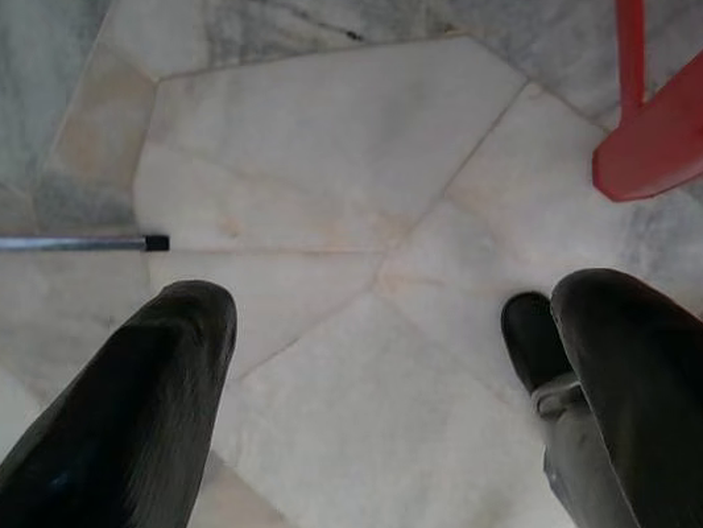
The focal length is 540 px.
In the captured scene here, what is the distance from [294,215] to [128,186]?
9.70 inches

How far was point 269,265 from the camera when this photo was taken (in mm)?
700

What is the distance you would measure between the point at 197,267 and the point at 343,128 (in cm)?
27.0

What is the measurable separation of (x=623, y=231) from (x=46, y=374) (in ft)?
2.695

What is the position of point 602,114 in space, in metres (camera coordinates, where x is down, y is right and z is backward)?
(-0.171, 0.286, -0.600)

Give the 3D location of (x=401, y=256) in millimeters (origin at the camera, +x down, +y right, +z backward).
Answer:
(-8, 62, -659)

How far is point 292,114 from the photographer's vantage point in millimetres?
682

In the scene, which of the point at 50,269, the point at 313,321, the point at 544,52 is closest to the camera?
the point at 544,52

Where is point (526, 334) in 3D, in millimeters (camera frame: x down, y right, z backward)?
(80, 198, -592)

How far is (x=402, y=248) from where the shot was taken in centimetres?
65.8

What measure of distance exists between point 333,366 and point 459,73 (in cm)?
39.3

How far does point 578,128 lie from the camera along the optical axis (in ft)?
1.989

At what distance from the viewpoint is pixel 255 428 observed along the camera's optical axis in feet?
2.346

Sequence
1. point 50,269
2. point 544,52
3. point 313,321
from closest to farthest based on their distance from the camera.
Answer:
1. point 544,52
2. point 313,321
3. point 50,269

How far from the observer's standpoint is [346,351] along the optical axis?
680 millimetres

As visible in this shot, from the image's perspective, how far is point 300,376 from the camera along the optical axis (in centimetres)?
69.6

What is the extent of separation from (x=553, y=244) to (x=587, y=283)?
1.832 feet

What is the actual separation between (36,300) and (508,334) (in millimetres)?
679

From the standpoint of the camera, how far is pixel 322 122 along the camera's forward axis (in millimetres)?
673

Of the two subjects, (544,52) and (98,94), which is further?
(98,94)

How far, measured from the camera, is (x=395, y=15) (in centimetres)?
64.4

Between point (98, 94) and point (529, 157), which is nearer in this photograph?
point (529, 157)
